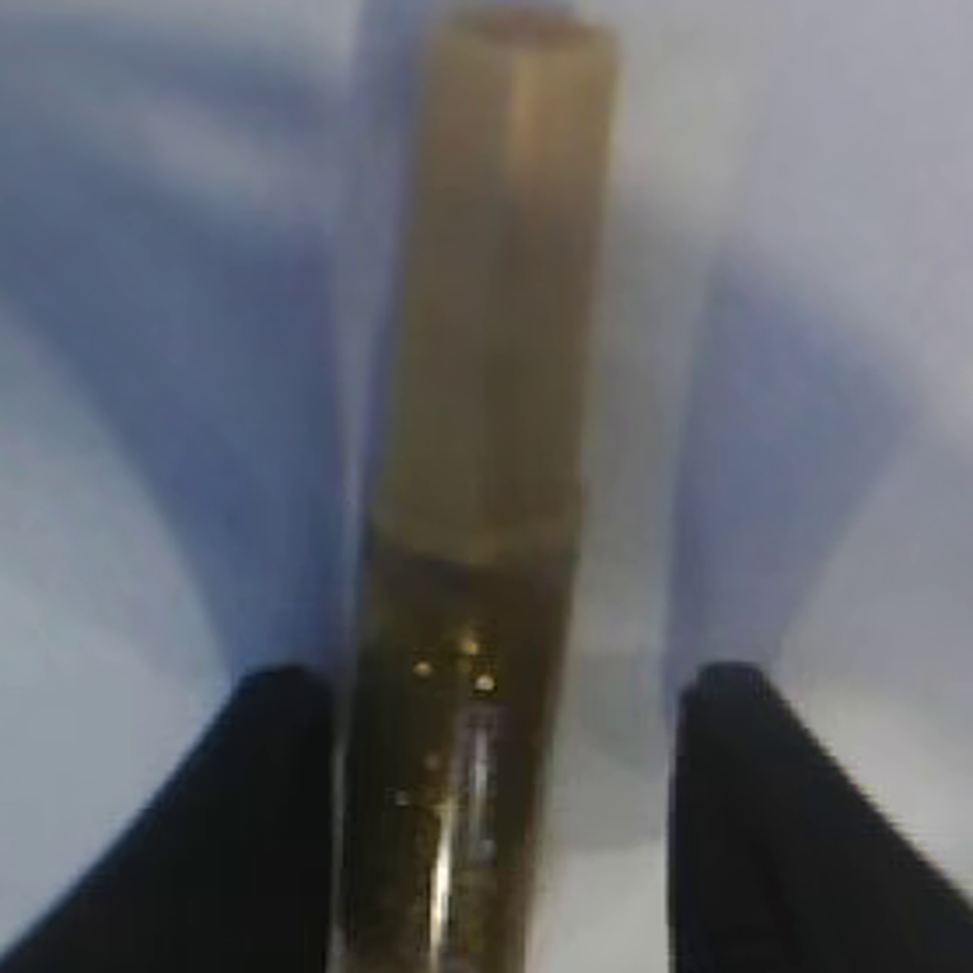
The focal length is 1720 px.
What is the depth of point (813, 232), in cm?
10.8
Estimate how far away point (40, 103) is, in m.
0.102
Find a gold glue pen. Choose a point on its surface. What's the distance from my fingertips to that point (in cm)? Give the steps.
Where the fingertips would meet: at (501, 788), depth ≈ 12.0 cm
Gold glue pen: at (474, 505), depth ≈ 10.4 cm
Forward = object depth - fingertip depth = 10.4 - 12.0 = -1.6 cm
Right of the fingertips ≈ -0.2 cm
Down from the fingertips ≈ -2.1 cm
Distance = √(forward² + right² + down²) = √((-1.6)² + (-0.2)² + (-2.1)²) = 2.6 cm
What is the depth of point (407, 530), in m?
0.105
